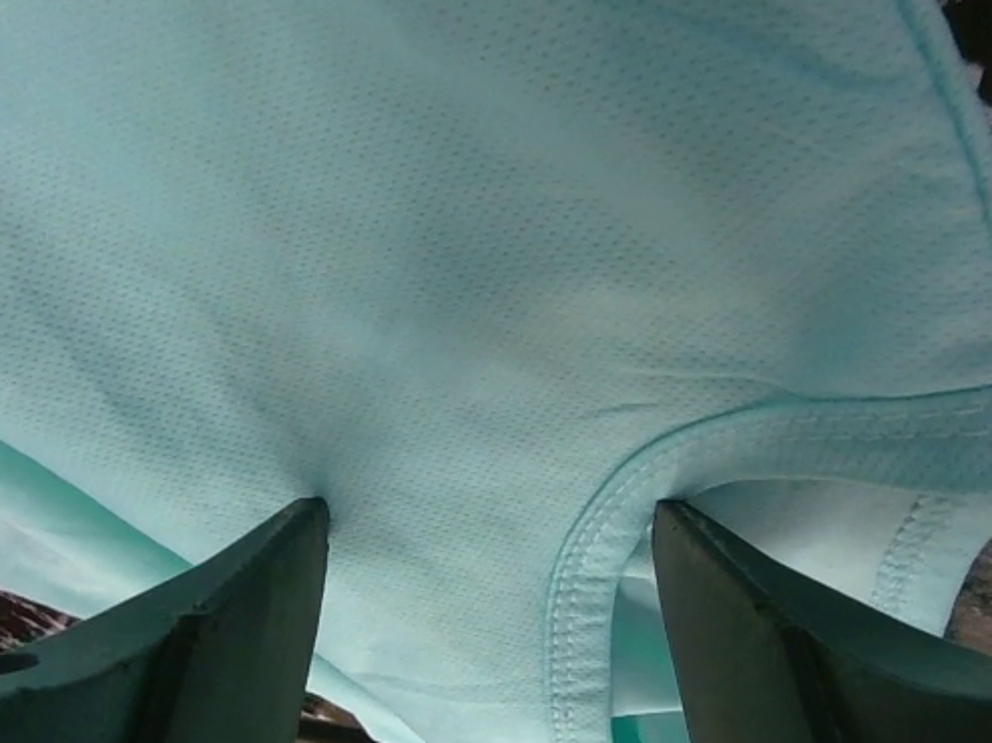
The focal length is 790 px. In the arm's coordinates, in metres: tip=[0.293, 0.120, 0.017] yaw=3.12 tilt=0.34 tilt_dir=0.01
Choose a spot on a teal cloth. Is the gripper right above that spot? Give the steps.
Teal cloth: pixel (497, 237)
Spot straight below the gripper: (488, 514)
Gap right in the image ≈ 0.001 m
Gap up in the image ≈ 0.061 m
Image right, in the arm's axes = (cos(yaw), sin(yaw)) = (cos(3.12), sin(3.12)) = (-1.000, 0.022)
Image up, in the arm's axes = (-sin(yaw), cos(yaw)) = (-0.022, -1.000)
Move = gap right × image right + gap up × image up = 0.001 × (-1.000, 0.022) + 0.061 × (-0.022, -1.000) = (-0.002, -0.061) m
Target = tip + move = (0.293, 0.120) + (-0.002, -0.061) = (0.291, 0.059) m
Distance to move = √((-0.002)² + (-0.061)²) = 0.061 m
Lined up (within 0.02 m)? 0.061 ≥ 0.02, so no
